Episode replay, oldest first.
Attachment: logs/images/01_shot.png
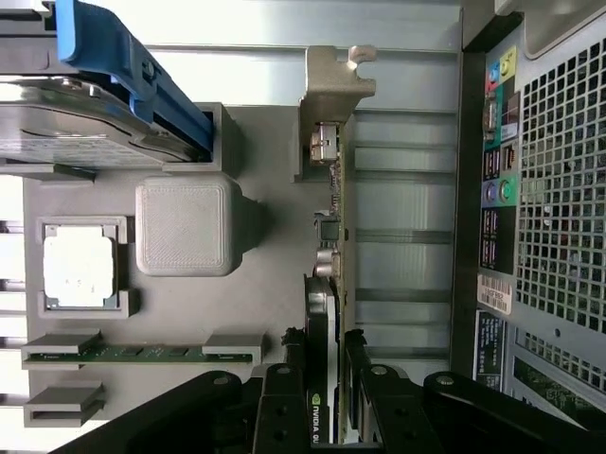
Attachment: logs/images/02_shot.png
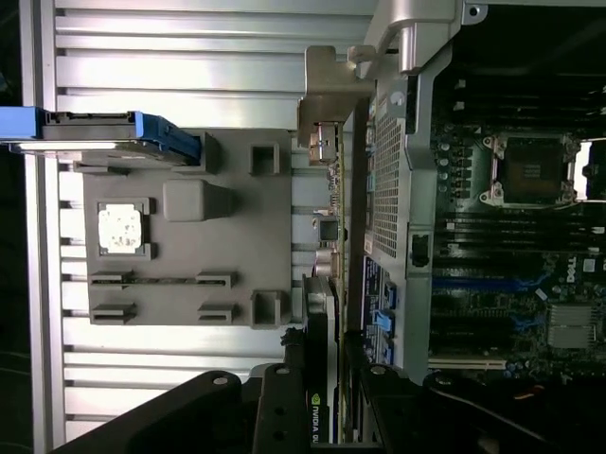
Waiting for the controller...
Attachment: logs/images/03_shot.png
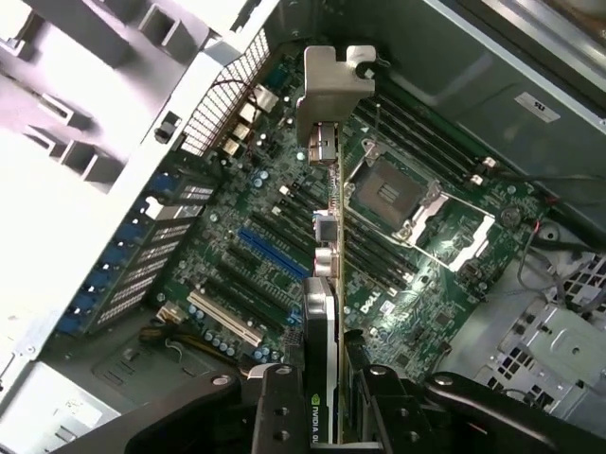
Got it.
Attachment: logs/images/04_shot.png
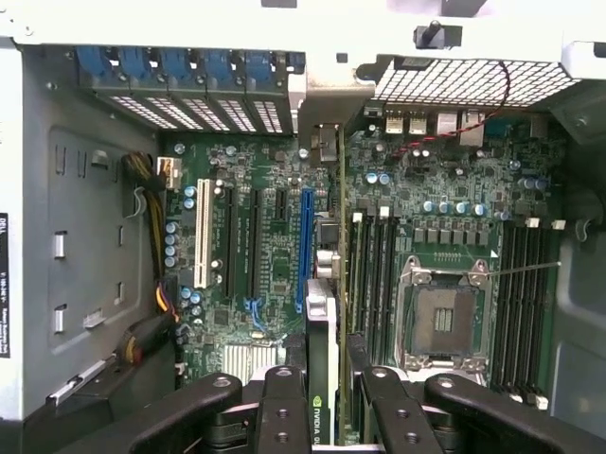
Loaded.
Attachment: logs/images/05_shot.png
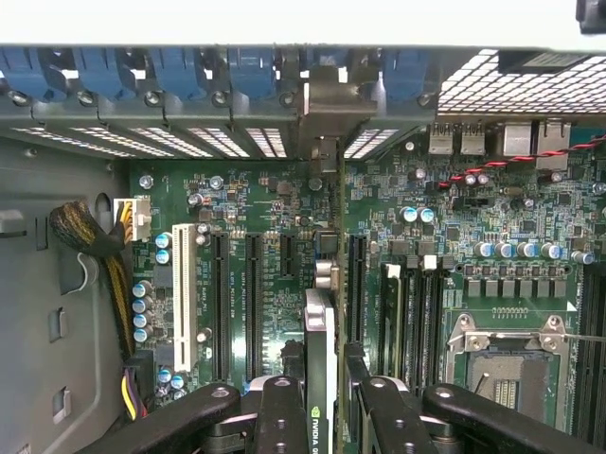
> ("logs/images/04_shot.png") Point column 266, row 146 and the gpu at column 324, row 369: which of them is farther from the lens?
point column 266, row 146
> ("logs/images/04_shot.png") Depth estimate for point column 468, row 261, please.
approximately 11.9 in
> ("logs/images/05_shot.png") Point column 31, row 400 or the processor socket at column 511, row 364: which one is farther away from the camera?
the processor socket at column 511, row 364
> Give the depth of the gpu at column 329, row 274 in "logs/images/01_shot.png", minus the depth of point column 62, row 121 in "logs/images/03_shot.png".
-8.2 in
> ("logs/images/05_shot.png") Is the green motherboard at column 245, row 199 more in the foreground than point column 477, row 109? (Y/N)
N
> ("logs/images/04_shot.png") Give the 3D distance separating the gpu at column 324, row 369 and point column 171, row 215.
approximately 8.4 in
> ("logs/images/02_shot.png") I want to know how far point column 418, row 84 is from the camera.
approximately 9.3 in
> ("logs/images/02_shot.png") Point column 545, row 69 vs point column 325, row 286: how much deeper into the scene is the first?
approximately 7.7 in
